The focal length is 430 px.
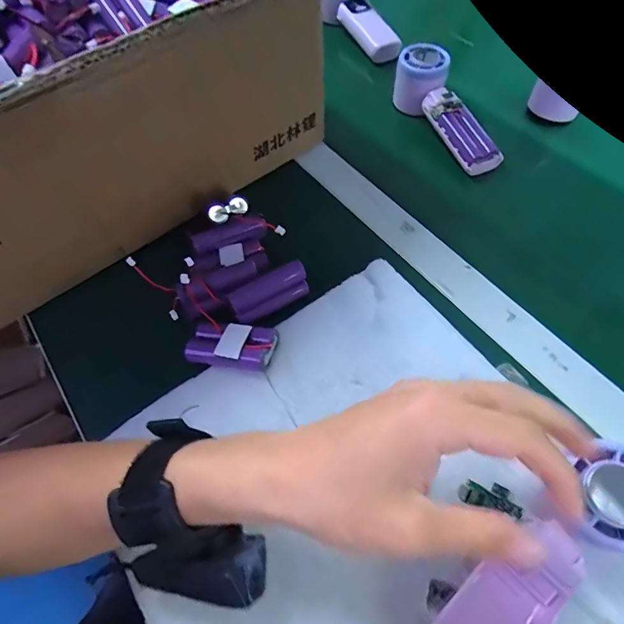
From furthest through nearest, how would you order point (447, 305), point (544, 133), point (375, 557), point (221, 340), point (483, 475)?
point (544, 133), point (447, 305), point (221, 340), point (483, 475), point (375, 557)

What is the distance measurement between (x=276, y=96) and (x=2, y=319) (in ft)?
1.003

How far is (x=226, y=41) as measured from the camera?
0.997 ft

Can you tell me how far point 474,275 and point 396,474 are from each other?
0.257m

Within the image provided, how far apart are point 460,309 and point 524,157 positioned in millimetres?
295

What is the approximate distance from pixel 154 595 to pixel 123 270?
23.9 cm

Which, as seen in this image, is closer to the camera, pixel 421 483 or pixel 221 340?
pixel 421 483

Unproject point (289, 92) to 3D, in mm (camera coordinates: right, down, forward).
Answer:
(-21, -202, 396)

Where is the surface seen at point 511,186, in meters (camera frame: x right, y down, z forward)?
(0.260, -0.164, 0.562)

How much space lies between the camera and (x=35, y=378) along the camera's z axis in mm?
630

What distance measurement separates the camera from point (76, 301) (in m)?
0.378

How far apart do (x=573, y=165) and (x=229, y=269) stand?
1.503 ft

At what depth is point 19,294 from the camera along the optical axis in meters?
0.354

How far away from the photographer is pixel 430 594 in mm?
260

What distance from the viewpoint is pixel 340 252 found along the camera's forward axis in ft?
1.248

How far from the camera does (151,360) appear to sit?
0.388m

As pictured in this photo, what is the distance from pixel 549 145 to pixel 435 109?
16.5 centimetres

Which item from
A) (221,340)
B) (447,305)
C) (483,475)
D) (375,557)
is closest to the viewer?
(375,557)

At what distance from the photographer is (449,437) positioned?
169 mm

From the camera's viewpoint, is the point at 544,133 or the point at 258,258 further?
the point at 544,133

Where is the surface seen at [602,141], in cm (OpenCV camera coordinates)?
(34.8, -20.4, 51.7)

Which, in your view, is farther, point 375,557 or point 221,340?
point 221,340

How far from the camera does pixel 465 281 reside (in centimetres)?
37.9
